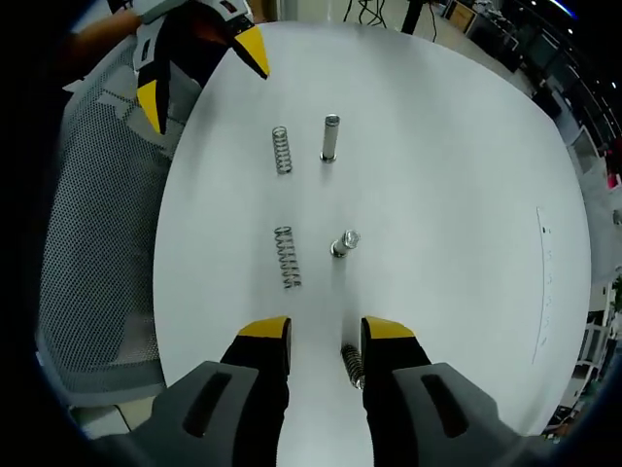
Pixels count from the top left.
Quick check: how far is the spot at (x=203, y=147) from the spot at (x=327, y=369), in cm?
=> 26.8
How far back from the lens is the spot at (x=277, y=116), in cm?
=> 21.1
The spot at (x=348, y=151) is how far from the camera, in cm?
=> 20.3
